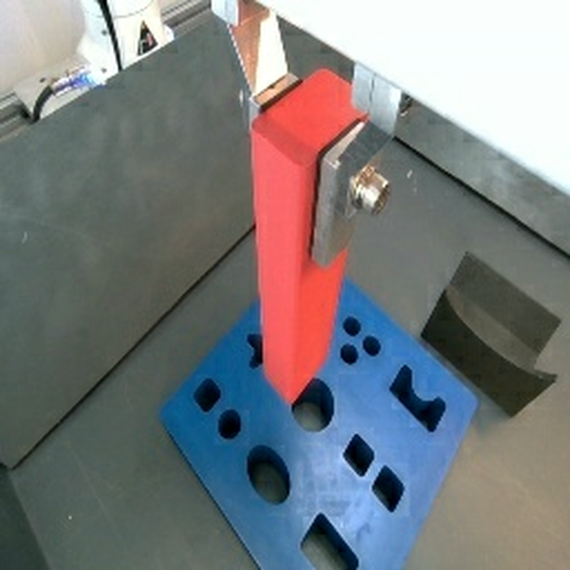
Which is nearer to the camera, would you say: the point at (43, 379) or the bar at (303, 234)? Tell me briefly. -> The bar at (303, 234) sits closer.
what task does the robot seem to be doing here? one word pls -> Insertion
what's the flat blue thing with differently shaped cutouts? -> a shape-sorting board
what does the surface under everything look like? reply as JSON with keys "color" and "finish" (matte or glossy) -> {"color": "dark gray", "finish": "matte"}
